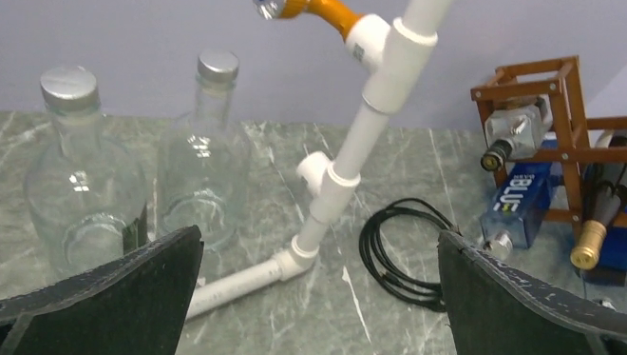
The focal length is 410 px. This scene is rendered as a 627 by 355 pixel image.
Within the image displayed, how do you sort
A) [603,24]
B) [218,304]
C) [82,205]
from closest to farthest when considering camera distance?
[82,205], [218,304], [603,24]

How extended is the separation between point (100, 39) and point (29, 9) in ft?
0.24

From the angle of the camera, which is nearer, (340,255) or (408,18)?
(408,18)

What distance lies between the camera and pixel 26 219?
1.507 feet

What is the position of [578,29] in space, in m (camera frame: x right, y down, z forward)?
(0.465, -0.260, 0.697)

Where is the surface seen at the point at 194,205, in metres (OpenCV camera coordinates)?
(-0.123, 0.029, 0.433)

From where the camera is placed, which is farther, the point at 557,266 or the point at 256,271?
the point at 557,266

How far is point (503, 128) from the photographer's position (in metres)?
0.57

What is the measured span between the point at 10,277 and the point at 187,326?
0.18m

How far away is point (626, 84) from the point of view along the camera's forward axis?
0.80 meters

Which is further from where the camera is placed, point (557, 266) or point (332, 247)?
point (557, 266)

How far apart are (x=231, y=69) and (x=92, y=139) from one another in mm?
118

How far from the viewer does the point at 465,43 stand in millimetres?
666

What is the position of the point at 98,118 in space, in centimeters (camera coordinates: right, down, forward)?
(-15.7, -4.3, 30.9)

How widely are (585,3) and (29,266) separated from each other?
0.86 metres

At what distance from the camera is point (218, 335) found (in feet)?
1.42

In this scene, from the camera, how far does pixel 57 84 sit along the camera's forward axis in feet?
0.91

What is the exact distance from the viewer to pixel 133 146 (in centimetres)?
56.8

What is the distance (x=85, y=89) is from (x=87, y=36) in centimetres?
28.4

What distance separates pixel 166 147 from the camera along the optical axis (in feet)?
1.32

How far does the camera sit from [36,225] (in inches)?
13.73

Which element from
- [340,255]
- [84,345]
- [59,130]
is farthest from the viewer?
[340,255]

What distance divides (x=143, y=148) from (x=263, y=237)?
20.7 centimetres
